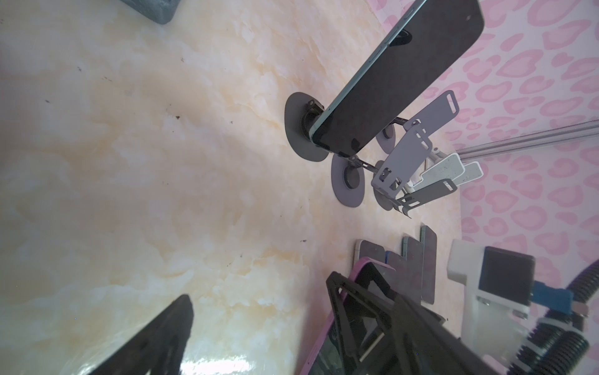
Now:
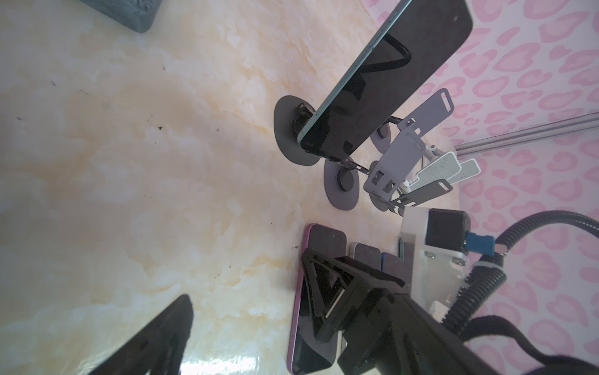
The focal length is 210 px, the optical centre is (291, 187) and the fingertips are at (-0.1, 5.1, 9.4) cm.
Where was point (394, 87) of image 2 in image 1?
[398, 90]
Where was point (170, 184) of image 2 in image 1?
[186, 173]
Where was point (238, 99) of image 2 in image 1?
[251, 93]
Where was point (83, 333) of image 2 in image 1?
[102, 313]
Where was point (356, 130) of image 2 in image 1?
[363, 128]
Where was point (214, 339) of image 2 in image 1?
[224, 326]
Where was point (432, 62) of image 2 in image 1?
[436, 67]
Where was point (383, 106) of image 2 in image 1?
[386, 108]
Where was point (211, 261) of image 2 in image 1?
[223, 250]
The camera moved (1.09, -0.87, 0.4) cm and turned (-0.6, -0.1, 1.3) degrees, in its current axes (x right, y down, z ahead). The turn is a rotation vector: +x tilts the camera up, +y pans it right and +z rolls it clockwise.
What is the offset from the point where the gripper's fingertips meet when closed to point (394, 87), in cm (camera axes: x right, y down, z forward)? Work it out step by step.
In image 1: (398, 90)
Lens distortion: small
Without the rotation = (398, 90) rotated by (0.6, 0.1, -1.3) degrees = (397, 85)
Shift in x = 397 - 394 = 3 px, too small to triangulate
Depth by eye ≈ 17.7 cm
Right of the camera ≈ 8.7 cm
Down from the camera ≈ -7.9 cm
Offset = (right, down, depth) - fingertips = (8.7, -7.9, 17.7) - (-0.1, 5.1, 9.4) = (8.8, -13.0, 8.3) cm
Would closing now pinch that exact spot? no
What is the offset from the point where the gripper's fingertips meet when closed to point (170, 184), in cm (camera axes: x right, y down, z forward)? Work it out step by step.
In image 1: (186, 173)
Lens distortion: small
Without the rotation = (186, 173) rotated by (0.6, 0.1, -1.3) degrees = (186, 173)
Shift in x = 186 - 170 = 16 px
Pixels from centre = 186 - 291 = -105 px
Depth = (focal length × move right - pixels from centre × move ahead) / shift = (210 × 1.09 - (-105) × 0.4) / 16 = (228.9 - (-42)) / 16 = 270.9 / 16 = 16.9 cm
Right of the camera = (x - centre x) × depth / focal length = (170 - 291) × 16.9 / 210 = -9.7 cm
Down from the camera = (y - centre y) × depth / focal length = (184 - 187) × 16.9 / 210 = -0.2 cm
Offset = (right, down, depth) - fingertips = (-9.7, -0.2, 16.9) - (-0.1, 5.1, 9.4) = (-9.6, -5.3, 7.5) cm
Would closing now pinch that exact spot? no
